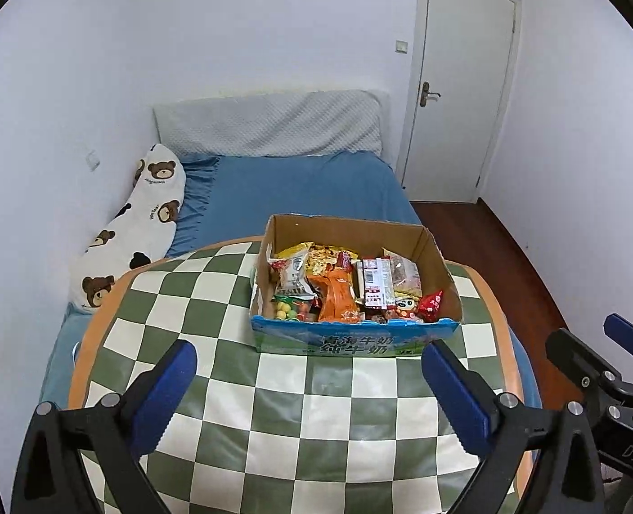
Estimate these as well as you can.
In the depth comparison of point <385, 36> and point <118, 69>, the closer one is point <118, 69>.
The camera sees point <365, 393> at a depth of 0.41 metres.
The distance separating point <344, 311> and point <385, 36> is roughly 1.68 metres.
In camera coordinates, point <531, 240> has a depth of 1.58 metres.
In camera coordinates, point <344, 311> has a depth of 0.46 metres.
